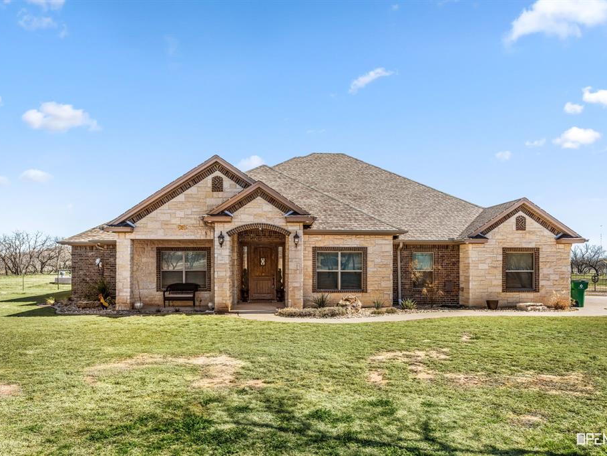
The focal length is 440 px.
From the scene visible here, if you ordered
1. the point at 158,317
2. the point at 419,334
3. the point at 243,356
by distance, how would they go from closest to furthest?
1. the point at 243,356
2. the point at 419,334
3. the point at 158,317

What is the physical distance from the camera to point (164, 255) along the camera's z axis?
18611mm

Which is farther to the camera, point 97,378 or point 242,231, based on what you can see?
point 242,231

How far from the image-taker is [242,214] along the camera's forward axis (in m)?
16.7

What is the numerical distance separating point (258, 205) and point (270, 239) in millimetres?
2491

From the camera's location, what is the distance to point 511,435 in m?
5.44

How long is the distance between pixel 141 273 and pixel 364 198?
11013mm

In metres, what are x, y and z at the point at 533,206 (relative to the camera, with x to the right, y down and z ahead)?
(9.67, -0.91, 18.38)

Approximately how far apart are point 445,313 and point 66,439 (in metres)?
13.6

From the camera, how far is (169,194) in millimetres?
17117

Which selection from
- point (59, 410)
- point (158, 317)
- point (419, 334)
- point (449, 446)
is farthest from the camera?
point (158, 317)

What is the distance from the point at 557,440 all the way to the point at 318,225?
13.0 m

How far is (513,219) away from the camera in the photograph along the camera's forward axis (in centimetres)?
1842

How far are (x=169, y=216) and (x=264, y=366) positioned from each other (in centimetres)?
1005

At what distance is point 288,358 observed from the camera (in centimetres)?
920

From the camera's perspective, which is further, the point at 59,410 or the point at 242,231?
the point at 242,231

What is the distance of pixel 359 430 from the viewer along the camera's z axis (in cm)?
556

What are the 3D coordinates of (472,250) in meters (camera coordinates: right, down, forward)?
(6.99, 0.93, 18.16)

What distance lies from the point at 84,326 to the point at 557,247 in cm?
1825

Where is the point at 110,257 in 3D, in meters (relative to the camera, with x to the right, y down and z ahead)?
(-8.51, 1.31, 19.62)

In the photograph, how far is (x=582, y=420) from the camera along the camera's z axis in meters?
5.91

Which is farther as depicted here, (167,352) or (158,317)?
(158,317)

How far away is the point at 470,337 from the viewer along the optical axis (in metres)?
11.5
